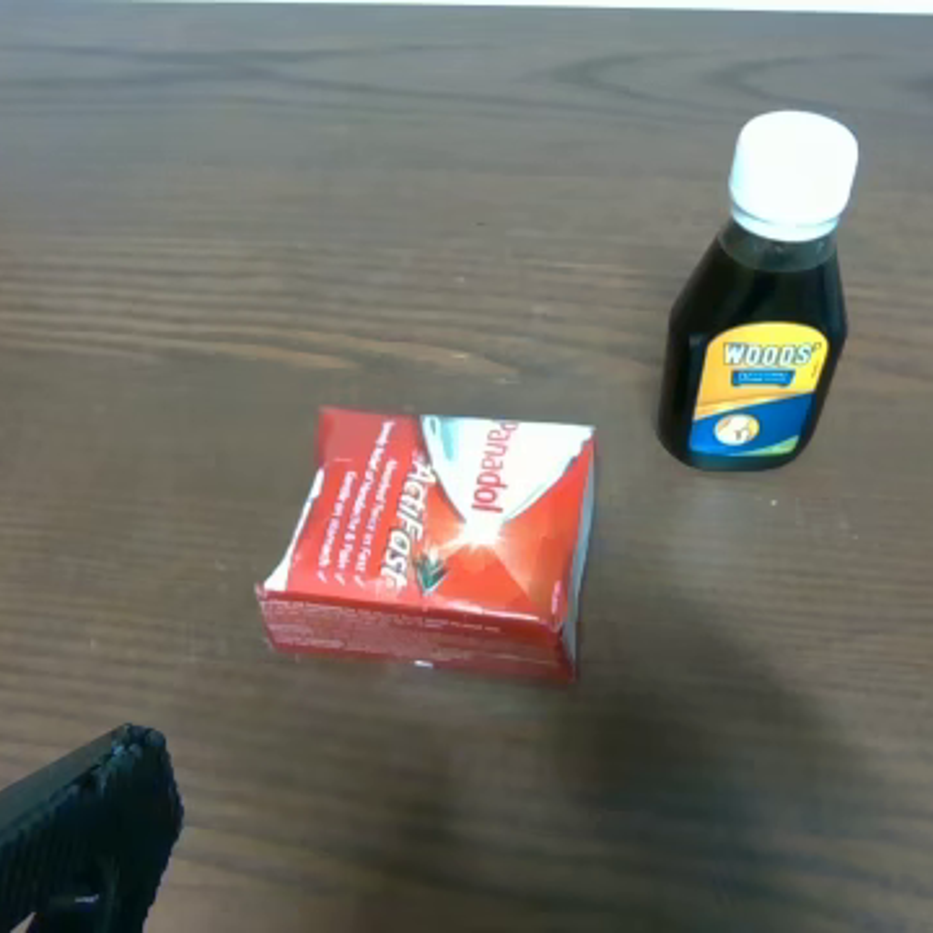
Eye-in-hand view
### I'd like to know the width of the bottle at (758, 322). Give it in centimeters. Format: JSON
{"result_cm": 4}

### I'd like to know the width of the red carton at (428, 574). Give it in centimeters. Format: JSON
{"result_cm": 8}

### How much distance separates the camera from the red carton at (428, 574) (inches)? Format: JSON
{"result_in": 9}

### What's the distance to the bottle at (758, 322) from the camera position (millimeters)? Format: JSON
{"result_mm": 234}

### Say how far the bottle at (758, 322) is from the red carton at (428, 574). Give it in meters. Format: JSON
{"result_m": 0.11}

